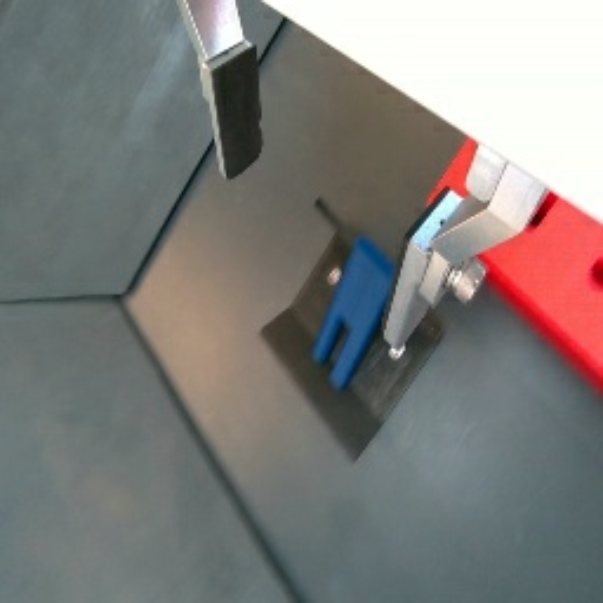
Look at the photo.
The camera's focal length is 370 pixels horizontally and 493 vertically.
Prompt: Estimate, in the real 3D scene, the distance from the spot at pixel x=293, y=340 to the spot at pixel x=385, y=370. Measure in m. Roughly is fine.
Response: Somewhere around 0.09 m.

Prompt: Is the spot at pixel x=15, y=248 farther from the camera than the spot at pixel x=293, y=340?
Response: Yes

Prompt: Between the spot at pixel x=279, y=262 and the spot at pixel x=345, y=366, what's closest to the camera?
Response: The spot at pixel x=345, y=366 is closer to the camera.

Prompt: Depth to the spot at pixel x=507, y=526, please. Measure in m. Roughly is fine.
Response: That's 0.29 m.

